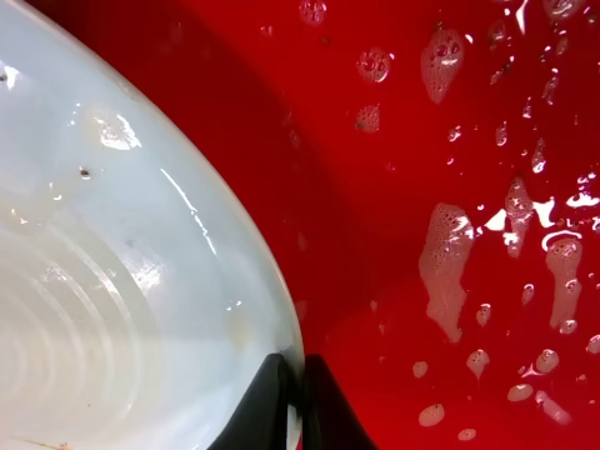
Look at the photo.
[request] how far away is the surface at column 159, row 153 from the camera in this shot
[reply] 8.3 cm.
[request] From the camera, how far is the wet tray at column 460, row 149?
[reply] Depth: 8.8 cm.
[request] nearer the camera? the surface at column 265, row 114 or the surface at column 341, row 338
[reply] The surface at column 265, row 114 is nearer the lens.
[request] Quick one: depth of the surface at column 165, row 154?
[reply] 8.3 cm or so.
[request] how far away is the surface at column 159, row 153 from the wet tray at column 460, row 149
[reply] 6.4 cm
[request] How far from the camera would you say the surface at column 56, row 229 is?
[reply] Its depth is about 8.8 cm.
[request] Taking depth into account, what's the distance between the surface at column 341, row 338 and the surface at column 84, row 244?
[reply] approx 6.9 cm
[request] Work out how far the surface at column 509, row 116 is from the camera's viewpoint.
[reply] Looks like 8.5 cm.
